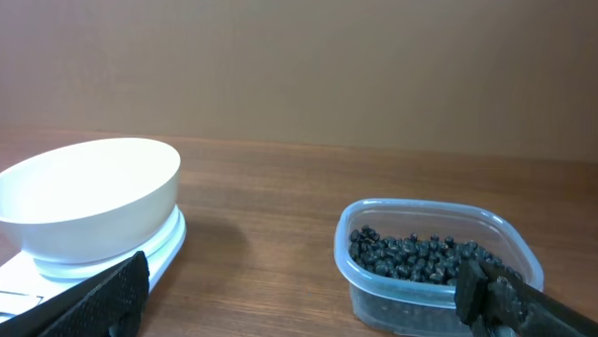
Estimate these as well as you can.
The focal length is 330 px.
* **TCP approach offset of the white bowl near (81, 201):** 241 millimeters
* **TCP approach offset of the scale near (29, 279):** 150 millimeters
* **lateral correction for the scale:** left 257 millimeters
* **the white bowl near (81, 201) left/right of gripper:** left
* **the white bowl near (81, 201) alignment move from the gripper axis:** left 260 millimeters / down 132 millimeters
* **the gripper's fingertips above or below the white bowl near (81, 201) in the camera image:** below
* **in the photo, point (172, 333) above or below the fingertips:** below
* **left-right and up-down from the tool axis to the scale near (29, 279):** left 257 millimeters / down 158 millimeters
